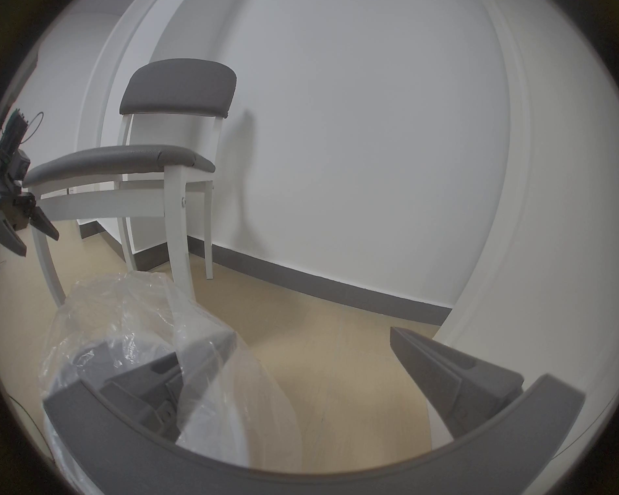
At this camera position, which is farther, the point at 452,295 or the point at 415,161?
the point at 452,295

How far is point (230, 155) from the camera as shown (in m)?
0.57

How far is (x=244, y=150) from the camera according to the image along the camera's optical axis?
54.9 centimetres

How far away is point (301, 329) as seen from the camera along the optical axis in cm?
48.7

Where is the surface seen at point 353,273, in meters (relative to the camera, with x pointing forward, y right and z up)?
(0.585, 0.157, -0.094)

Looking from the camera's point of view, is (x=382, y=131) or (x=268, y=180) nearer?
(x=382, y=131)

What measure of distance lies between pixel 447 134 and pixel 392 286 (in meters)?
0.54

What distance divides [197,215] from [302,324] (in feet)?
2.14

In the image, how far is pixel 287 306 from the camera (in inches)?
22.66

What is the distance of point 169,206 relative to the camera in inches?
7.32

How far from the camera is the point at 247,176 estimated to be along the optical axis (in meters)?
0.58

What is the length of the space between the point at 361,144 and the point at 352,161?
60 mm

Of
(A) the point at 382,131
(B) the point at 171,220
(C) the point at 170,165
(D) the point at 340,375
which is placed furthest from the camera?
(A) the point at 382,131

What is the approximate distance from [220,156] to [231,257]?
424 millimetres

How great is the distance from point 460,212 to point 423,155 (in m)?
0.22

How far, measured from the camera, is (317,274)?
62.3cm

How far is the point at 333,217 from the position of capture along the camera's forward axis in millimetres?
545

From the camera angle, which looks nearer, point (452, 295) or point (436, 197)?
point (436, 197)

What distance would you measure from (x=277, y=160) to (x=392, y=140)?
1.230ft

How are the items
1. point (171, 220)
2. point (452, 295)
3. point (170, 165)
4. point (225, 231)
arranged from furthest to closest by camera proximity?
point (225, 231), point (452, 295), point (171, 220), point (170, 165)

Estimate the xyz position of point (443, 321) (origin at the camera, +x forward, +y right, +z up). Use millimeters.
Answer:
(536, 542, -298)

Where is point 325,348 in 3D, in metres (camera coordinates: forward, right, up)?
(0.434, 0.043, -0.285)

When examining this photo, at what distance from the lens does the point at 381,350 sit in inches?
17.42
